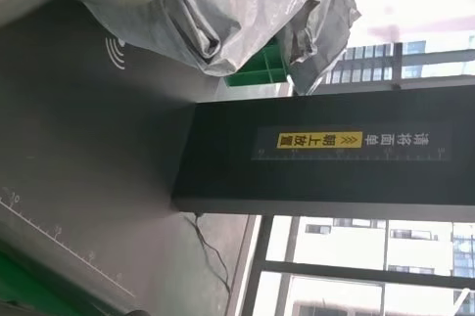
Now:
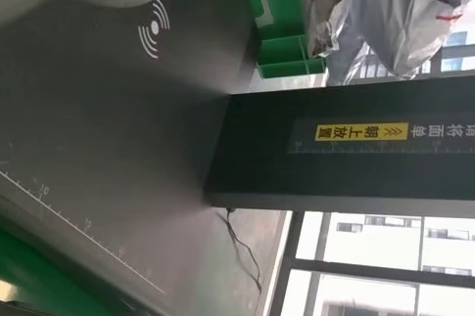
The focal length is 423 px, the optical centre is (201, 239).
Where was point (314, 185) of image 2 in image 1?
[277, 190]
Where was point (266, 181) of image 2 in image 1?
[232, 187]
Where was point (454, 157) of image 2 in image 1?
[404, 163]
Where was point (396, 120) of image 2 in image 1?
[352, 129]
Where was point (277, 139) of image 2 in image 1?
[242, 146]
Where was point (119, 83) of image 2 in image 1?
[88, 94]
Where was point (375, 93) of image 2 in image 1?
[333, 103]
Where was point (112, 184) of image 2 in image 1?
[81, 191]
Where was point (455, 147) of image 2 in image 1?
[404, 154]
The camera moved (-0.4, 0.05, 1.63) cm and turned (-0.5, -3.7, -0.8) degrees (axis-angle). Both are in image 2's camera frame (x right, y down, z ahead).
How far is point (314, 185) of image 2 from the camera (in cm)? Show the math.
Same point in image 1: (277, 190)
Lens distortion: small
Without the rotation = (277, 190) rotated by (0.5, 3.7, 0.8) degrees = (306, 187)
Shift in x = 306 - 314 = -8 px, too small to triangulate
Depth by eye ≈ 43.4 cm
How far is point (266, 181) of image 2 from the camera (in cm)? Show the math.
Same point in image 1: (232, 187)
Lens distortion: small
Without the rotation = (232, 187) rotated by (0.5, 3.7, 0.8) degrees = (260, 184)
Shift in x = 260 - 266 = -6 px, too small to triangulate
Depth by eye ≈ 45.8 cm
